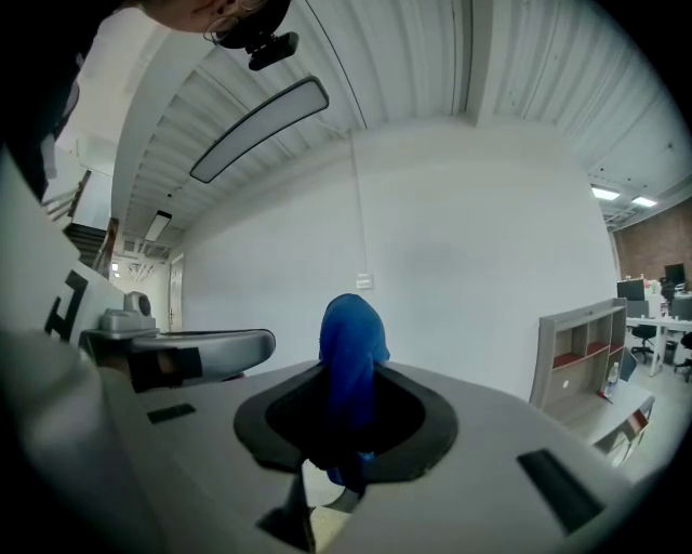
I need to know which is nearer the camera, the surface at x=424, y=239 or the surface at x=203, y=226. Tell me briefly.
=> The surface at x=424, y=239, by the look of it.
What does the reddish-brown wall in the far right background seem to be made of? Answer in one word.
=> Brick
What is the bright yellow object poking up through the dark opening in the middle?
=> It's blue, not yellow.
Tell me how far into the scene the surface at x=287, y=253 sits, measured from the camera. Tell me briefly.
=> About 43.8 inches from the camera.
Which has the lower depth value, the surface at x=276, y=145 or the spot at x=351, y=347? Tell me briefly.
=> The spot at x=351, y=347, by the look of it.
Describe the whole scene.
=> This is a wide fisheye view of an indoor room with a plain pale wall and a ridged white ceiling with long light panels. A blue object sticks up through a dark-rimmed opening in a grey device in the foreground, and part of a person's head shows at the top left. On the right are a small shelf unit and, beyond it, an office area with desks, chairs and monitors.
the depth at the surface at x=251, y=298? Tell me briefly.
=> Its depth is about 48.1 inches.
